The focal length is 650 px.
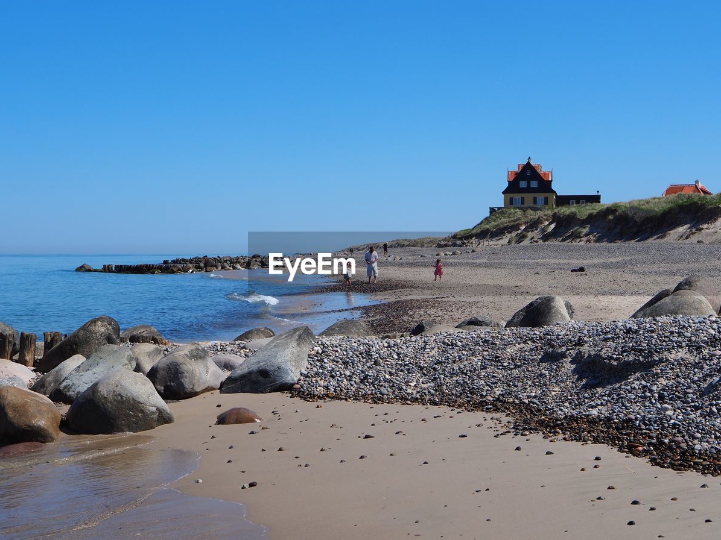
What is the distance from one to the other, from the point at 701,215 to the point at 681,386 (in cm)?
4144

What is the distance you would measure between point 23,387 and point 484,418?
6782 millimetres

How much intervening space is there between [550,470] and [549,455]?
42cm

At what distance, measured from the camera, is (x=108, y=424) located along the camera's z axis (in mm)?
7996

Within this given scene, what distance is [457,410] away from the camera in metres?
7.98

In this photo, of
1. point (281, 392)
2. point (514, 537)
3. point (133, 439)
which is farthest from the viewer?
point (281, 392)

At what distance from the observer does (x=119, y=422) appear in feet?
26.3

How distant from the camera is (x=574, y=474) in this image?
220 inches

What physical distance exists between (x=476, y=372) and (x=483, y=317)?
17.7ft

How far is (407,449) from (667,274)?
21.3 metres

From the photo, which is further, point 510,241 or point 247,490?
point 510,241

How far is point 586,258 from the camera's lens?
120 ft

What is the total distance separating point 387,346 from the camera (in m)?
10.8

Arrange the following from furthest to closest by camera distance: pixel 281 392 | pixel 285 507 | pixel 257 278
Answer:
pixel 257 278
pixel 281 392
pixel 285 507

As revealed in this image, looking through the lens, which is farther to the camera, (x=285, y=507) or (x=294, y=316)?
(x=294, y=316)

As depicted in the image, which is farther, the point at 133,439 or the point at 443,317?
the point at 443,317

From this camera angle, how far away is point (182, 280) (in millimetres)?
50489

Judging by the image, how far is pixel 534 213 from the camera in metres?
64.7

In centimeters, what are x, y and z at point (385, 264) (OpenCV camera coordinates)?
(178, -36, 4590)

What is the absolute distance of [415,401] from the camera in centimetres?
852

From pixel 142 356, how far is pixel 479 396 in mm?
5621

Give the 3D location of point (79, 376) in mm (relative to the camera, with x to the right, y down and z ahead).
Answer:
(-4172, 1593, 9757)

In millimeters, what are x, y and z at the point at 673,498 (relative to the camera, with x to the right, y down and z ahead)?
(2348, 1717, 4904)
